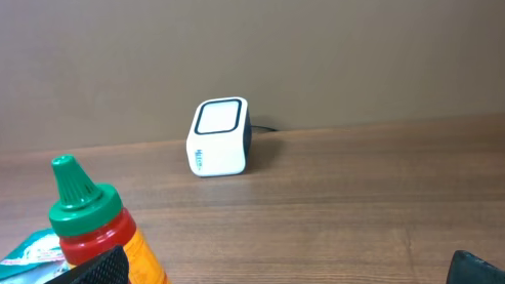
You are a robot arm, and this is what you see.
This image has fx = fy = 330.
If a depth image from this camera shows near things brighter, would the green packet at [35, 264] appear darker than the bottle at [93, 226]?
Yes.
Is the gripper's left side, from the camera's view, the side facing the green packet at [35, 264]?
Yes.
